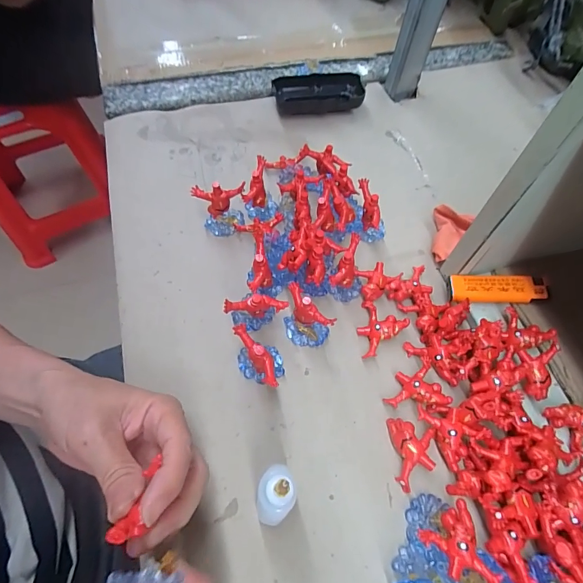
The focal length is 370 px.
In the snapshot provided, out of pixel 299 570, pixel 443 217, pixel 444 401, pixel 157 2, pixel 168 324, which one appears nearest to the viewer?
pixel 299 570

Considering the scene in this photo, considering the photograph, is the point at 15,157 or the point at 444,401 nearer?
the point at 444,401

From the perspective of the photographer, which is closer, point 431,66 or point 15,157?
point 431,66

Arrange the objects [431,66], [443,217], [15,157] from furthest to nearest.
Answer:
[15,157], [431,66], [443,217]

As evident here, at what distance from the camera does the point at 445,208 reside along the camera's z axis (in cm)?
38.1

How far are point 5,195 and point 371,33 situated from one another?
98.8 cm

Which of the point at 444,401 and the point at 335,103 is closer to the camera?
the point at 444,401

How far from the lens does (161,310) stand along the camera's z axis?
1.070 ft

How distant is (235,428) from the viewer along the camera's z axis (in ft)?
0.931

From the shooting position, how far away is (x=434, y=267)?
0.362 meters

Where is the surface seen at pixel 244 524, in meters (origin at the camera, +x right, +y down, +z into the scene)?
(-0.032, 0.157, 0.253)

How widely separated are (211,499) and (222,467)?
21 mm

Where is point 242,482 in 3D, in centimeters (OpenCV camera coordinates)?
(-3.5, 13.6, 26.6)

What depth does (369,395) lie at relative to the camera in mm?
299

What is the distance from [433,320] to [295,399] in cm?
13.4

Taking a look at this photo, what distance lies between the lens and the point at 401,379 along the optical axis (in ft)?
0.986

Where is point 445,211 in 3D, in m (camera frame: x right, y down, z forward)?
(0.156, -0.081, 0.381)

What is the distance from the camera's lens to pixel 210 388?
0.981ft

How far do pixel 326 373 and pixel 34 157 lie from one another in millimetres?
1372

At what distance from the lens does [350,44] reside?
0.521 metres

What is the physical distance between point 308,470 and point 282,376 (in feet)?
0.232

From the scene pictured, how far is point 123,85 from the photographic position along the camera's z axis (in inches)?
18.08

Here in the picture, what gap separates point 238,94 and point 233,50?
0.071 m
